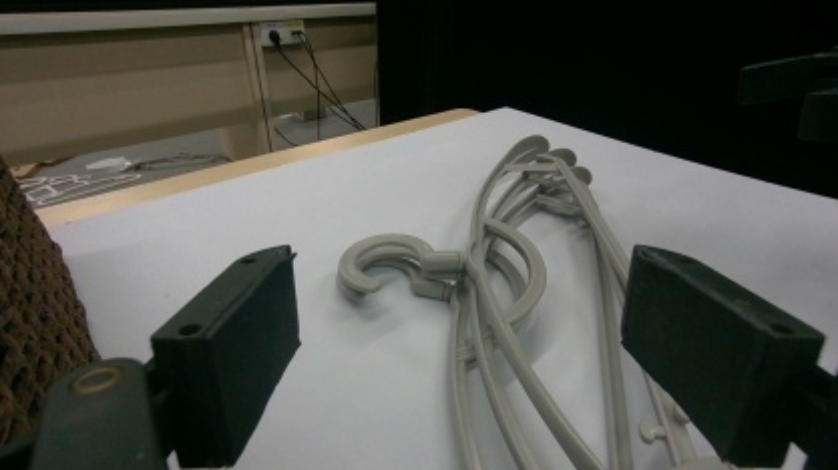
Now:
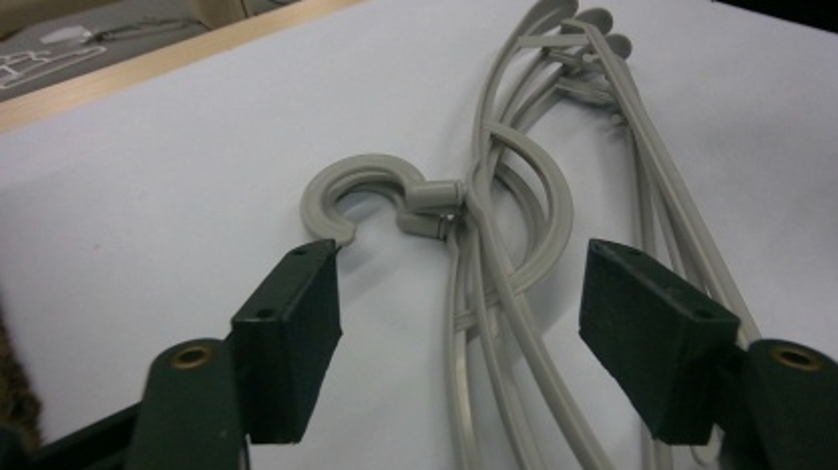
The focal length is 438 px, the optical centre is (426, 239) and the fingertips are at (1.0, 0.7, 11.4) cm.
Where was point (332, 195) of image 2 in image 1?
[360, 264]
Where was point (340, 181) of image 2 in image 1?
[366, 253]
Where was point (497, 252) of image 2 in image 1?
[490, 300]
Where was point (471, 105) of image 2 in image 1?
[468, 211]
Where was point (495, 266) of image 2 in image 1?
[488, 310]
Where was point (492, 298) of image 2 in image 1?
[487, 332]
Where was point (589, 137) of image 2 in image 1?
[562, 236]
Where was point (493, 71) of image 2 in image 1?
[486, 185]
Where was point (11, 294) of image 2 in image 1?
[96, 325]
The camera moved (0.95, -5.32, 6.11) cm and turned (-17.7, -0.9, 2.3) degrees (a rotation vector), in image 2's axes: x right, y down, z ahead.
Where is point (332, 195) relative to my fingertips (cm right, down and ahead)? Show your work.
Same point in image 1: (360, 264)
Lens distortion: small
Without the rotation = (360, 264) rotated by (17.7, 0.9, -2.3) degrees = (364, 129)
Disparity in y = 129 - 195 = -66 px
Pixels from centre = 129 - 239 = -110 px
Depth = (focal length · move down - pixels from centre · move ahead) / disparity = (438 · (-5.32) - (-110) · 6.11) / (-66) = (-2330.16 - (-672.1)) / (-66) = -1658.06 / (-66) = 25.1 cm
Right of the camera = (x - centre x) · depth / focal length = (332 - 426) · 25.1 / 438 = -5.4 cm
Down from the camera = (y - centre y) · depth / focal length = (195 - 239) · 25.1 / 438 = -2.5 cm
Offset = (right, down, depth) - fingertips = (-5.4, -2.5, 25.1) - (1.0, 0.7, 11.4) = (-6.4, -3.2, 13.7) cm
Between the fingers? no
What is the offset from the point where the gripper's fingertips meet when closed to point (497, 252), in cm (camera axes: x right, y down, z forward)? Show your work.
Same point in image 1: (490, 300)
Lens distortion: small
Without the rotation = (490, 300) rotated by (17.7, 0.9, -2.3) degrees = (497, 161)
Disparity in y = 161 - 252 = -91 px
Pixels from centre = 161 - 239 = -78 px
Depth = (focal length · move down - pixels from centre · move ahead) / disparity = (438 · (-5.32) - (-78) · 6.11) / (-91) = (-2330.16 - (-476.58)) / (-91) = -1853.58 / (-91) = 20.4 cm
Right of the camera = (x - centre x) · depth / focal length = (497 - 426) · 20.4 / 438 = 3.3 cm
Down from the camera = (y - centre y) · depth / focal length = (252 - 239) · 20.4 / 438 = 0.6 cm
Offset = (right, down, depth) - fingertips = (3.3, 0.6, 20.4) - (1.0, 0.7, 11.4) = (2.3, -0.1, 9.0) cm
Between the fingers? no
